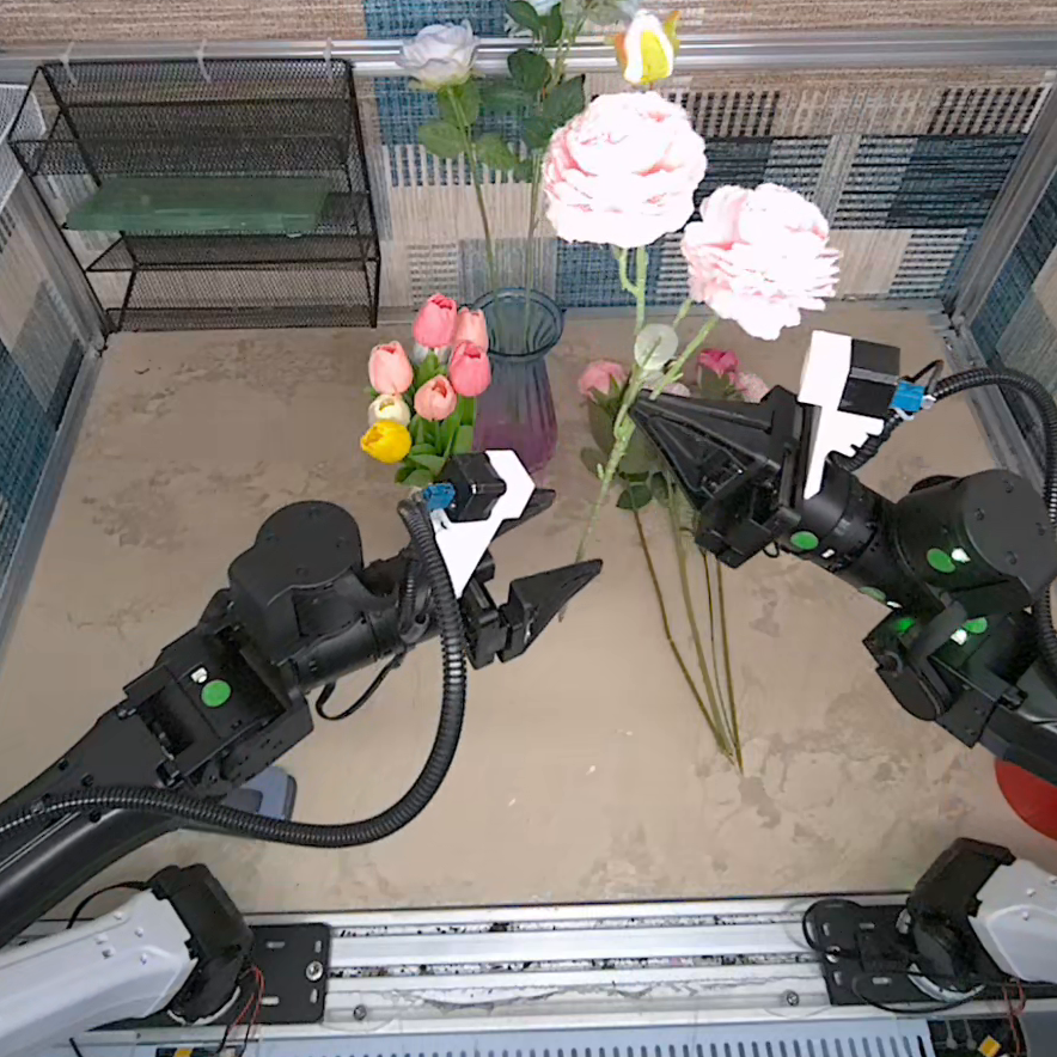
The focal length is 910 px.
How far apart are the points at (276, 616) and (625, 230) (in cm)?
26.6
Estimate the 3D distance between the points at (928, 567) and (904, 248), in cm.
82.9
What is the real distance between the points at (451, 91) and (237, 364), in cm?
50.6
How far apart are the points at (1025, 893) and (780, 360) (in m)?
0.69
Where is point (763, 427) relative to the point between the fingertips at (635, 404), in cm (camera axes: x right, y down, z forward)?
7.2, 1.3, -1.4
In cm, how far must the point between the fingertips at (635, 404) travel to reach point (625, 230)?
14.6
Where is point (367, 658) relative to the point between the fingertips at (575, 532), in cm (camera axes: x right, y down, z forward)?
-13.2, 6.5, -7.3
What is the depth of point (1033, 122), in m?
1.06
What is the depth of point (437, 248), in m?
1.19
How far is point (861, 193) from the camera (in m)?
1.14
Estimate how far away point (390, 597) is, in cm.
55.0
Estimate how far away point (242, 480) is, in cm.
106.9
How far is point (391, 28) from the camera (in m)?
0.96
